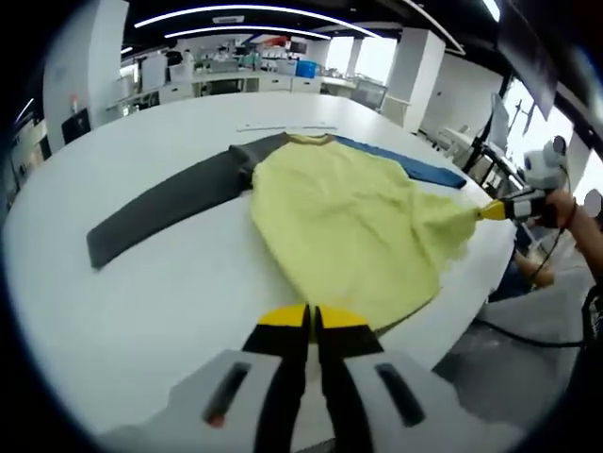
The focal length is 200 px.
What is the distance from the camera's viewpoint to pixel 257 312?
0.542 ft

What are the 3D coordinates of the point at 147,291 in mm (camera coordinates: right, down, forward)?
(-170, 71, 148)

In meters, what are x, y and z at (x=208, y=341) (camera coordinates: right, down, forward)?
(-0.088, 0.103, 0.135)

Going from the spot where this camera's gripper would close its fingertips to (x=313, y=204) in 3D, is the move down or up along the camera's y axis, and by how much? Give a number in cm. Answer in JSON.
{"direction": "up", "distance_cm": 7.5}

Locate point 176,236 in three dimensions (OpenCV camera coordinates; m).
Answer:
(-0.162, 0.016, 0.204)

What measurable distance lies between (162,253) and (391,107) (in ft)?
13.347

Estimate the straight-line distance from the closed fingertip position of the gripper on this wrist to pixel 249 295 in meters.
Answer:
0.077

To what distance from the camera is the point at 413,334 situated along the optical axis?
0.543 ft

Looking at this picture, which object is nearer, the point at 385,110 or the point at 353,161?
the point at 353,161

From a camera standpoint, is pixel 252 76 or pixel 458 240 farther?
pixel 252 76

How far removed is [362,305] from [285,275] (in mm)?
80

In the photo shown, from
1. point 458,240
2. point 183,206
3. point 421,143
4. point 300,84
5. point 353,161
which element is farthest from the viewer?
point 300,84

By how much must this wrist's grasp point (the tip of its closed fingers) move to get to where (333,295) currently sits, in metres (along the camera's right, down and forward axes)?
(0.023, 0.011, 0.035)

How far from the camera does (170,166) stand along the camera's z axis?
0.302 metres

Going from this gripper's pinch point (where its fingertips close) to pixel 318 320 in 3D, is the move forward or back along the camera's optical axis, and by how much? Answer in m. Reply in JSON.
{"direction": "back", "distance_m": 0.022}

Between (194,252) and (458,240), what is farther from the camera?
(458,240)

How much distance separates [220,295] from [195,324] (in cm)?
3.9

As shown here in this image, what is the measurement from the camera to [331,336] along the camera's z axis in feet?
0.265

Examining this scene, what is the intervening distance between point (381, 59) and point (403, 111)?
248.5 cm

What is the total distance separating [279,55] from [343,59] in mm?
2123

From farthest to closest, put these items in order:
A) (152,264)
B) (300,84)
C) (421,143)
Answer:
(300,84) → (421,143) → (152,264)

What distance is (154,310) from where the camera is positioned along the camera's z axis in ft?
0.449

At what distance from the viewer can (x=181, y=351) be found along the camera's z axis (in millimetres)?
120

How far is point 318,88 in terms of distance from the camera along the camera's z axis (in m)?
2.165

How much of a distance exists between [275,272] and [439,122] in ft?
17.972

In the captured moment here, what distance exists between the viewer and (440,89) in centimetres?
332.4

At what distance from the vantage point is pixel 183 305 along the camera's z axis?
0.151m
